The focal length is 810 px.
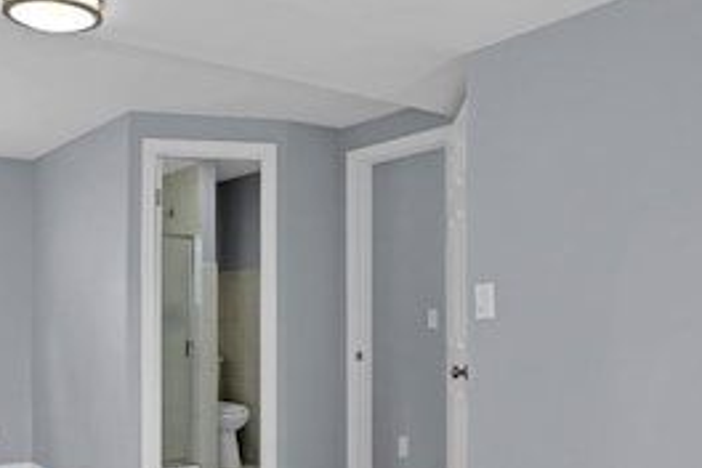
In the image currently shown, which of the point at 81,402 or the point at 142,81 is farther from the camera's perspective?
the point at 81,402

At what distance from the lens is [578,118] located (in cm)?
288

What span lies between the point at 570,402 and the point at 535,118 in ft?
3.28

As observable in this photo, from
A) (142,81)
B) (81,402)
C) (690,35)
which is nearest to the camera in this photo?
(690,35)

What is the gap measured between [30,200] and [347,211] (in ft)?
8.14

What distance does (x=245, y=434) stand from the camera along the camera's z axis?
645 cm

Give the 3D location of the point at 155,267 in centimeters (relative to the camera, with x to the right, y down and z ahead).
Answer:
(-111, 19, 448)

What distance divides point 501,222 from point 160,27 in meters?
1.43

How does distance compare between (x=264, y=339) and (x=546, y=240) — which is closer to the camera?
(x=546, y=240)

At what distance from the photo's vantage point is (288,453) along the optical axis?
4542 mm

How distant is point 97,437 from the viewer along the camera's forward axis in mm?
4687

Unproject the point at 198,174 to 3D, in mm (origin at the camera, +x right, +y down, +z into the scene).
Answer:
(-1142, -423, 5969)

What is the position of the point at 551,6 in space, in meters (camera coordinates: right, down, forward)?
(0.64, -0.72, 2.85)

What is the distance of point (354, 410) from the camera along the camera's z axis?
187 inches

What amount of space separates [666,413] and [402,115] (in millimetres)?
2497

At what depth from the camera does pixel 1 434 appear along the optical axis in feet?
18.0

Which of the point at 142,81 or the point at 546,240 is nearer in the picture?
the point at 546,240

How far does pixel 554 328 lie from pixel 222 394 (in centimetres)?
426

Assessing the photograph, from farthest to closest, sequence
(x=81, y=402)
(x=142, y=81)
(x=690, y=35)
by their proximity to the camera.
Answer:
(x=81, y=402)
(x=142, y=81)
(x=690, y=35)

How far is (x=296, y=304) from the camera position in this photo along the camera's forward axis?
15.3ft

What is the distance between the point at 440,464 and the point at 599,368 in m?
2.91

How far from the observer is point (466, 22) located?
2967 millimetres

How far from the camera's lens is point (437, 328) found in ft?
17.8
